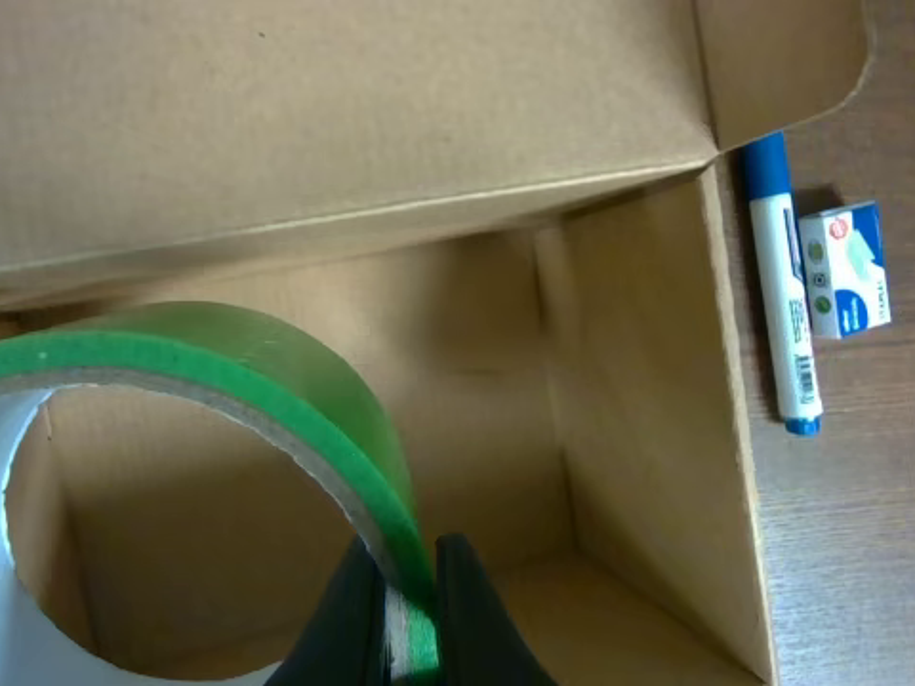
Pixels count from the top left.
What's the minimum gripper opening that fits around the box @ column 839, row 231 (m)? around 0.031 m
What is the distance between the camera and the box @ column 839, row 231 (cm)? around 25.1 cm
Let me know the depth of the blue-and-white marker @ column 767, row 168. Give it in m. around 0.245 m
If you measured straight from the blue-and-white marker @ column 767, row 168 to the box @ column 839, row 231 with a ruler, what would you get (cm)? around 4.1 cm
